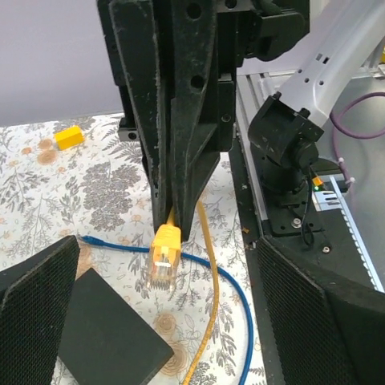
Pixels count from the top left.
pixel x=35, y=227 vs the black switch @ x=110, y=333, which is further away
pixel x=35, y=227
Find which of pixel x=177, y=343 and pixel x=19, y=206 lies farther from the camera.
pixel x=19, y=206
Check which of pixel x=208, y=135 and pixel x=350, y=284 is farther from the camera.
pixel x=208, y=135
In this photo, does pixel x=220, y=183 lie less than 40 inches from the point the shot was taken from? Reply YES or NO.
YES
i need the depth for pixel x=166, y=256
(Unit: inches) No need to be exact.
6
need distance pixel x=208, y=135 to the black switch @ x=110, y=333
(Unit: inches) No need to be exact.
12
